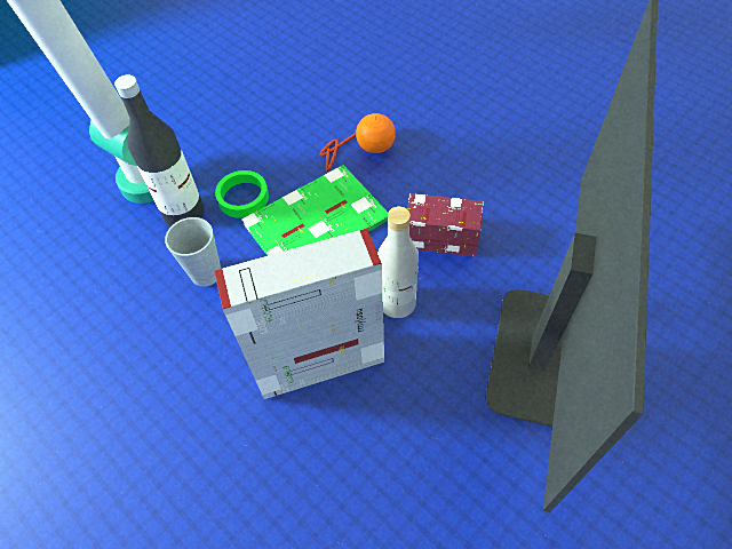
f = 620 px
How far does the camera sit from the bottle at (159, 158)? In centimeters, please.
98.2

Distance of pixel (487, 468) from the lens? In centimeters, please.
87.7

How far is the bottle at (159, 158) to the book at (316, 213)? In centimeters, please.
28.4

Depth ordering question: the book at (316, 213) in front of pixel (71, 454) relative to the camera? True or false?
False.

